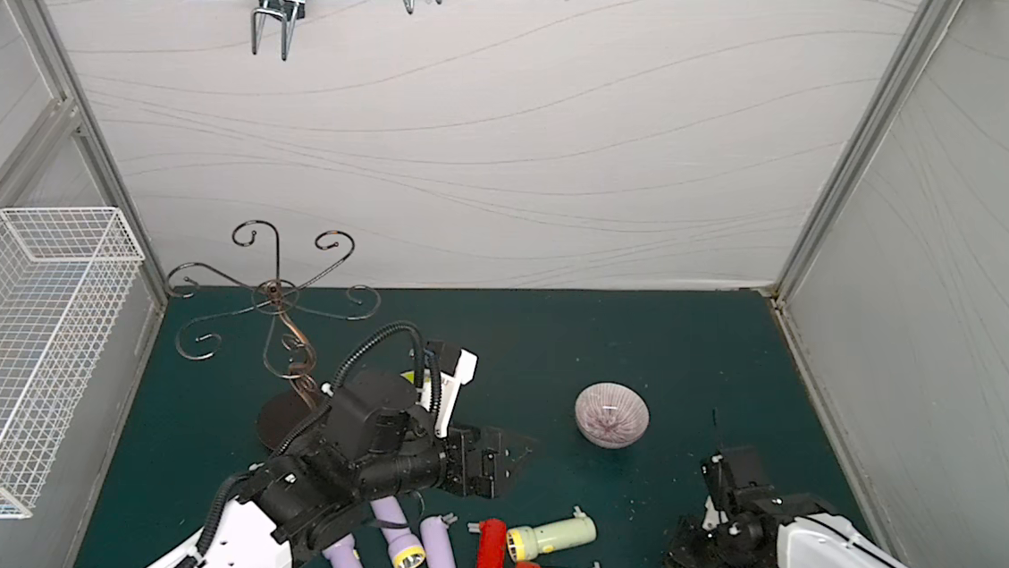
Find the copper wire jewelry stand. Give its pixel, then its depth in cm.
(340, 438), 54.9 cm
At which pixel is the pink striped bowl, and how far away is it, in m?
(615, 415), 1.046 m
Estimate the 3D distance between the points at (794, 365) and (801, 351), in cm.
9.5
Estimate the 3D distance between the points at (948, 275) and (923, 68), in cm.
29.7
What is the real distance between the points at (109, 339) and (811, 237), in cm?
111.4
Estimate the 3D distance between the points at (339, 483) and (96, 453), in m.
0.672
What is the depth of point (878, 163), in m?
1.023
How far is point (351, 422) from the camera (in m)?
0.537
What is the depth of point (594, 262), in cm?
122.9
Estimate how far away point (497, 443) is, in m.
0.617
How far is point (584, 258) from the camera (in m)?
1.224
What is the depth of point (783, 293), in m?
1.252
